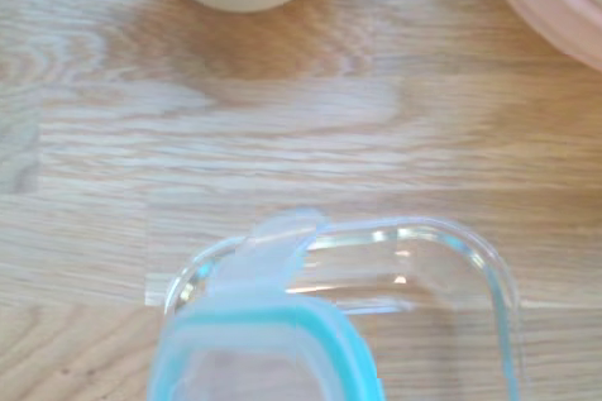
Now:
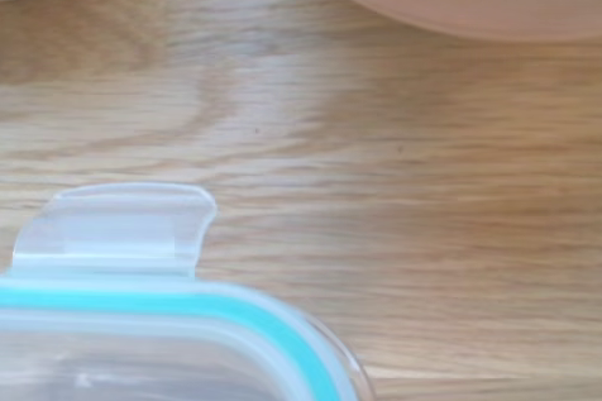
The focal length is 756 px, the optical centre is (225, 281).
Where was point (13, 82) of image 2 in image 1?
[246, 77]
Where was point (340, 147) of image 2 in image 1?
[506, 144]
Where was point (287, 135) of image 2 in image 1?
[466, 134]
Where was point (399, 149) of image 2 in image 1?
[547, 149]
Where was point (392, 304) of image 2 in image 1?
[542, 257]
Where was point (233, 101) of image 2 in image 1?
[425, 105]
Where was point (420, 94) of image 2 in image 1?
[563, 111]
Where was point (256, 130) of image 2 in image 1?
[442, 128]
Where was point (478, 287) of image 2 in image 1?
[601, 247]
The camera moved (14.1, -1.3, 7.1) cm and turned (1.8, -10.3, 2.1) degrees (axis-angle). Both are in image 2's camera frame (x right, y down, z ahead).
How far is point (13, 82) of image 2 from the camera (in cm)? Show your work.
Same point in image 1: (246, 77)
Lens distortion: small
Corrected for the turn = (246, 77) rotated by (-1.8, 10.3, -2.1) degrees = (376, 95)
Parallax in x = 376 - 13 = 363 px
Pixels from centre = 376 - 225 = 151 px
Depth = (focal length * move right - pixels from centre * move ahead) / parallax = (756 * 14.1 - 151 * 7.1) / 363 = (10659.6 - 1072.1) / 363 = 9587.5 / 363 = 26.4 cm
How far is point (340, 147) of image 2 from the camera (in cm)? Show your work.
Same point in image 1: (506, 144)
Lens distortion: small
Corrected for the turn = (506, 144) rotated by (-1.8, 10.3, -2.1) degrees = (666, 144)
Parallax in x = 666 - 340 = 326 px
Pixels from centre = 666 - 225 = 441 px
Depth = (focal length * move right - pixels from centre * move ahead) / parallax = (756 * 14.1 - 441 * 7.1) / 326 = (10659.6 - 3131.1) / 326 = 7528.5 / 326 = 23.1 cm
